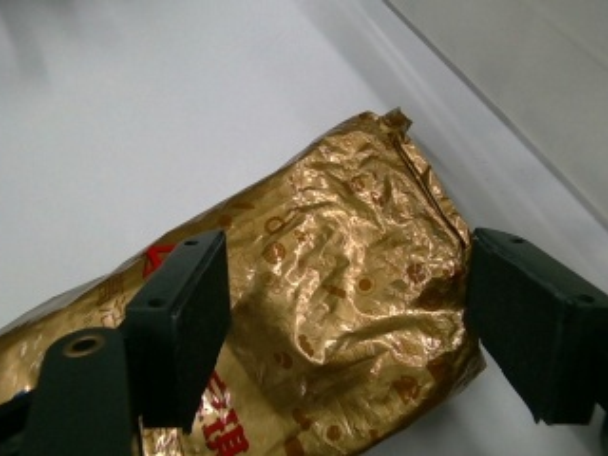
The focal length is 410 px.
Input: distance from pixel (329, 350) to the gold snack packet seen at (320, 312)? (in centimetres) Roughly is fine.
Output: 1 centimetre
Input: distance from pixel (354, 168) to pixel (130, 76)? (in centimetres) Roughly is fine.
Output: 14 centimetres
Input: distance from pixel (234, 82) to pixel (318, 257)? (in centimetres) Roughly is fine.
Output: 11 centimetres
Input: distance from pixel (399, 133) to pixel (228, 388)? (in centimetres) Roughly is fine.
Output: 8 centimetres
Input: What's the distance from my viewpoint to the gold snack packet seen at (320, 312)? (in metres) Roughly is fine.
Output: 0.10 metres
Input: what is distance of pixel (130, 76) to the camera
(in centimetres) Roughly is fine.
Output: 20 centimetres
